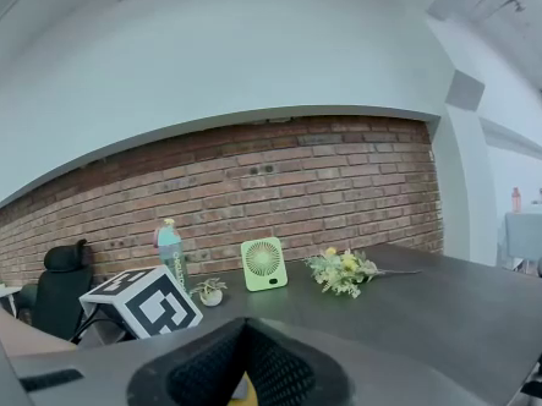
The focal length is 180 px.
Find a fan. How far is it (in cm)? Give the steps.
Pixel: (261, 254)
Endpoints: (244, 267), (283, 260)
Size in the image = sqrt((283 - 244)**2 + (267 - 260)**2) = 40 px
True size ~ 12.8 cm
Depth = focal length * true size / size in the image = 180 * 12.8 / 40 = 57.6 cm
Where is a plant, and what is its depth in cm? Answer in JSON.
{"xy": [209, 285], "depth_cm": 49.2}
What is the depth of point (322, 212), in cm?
84.0
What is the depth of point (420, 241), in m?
0.85
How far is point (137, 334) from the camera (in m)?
0.11
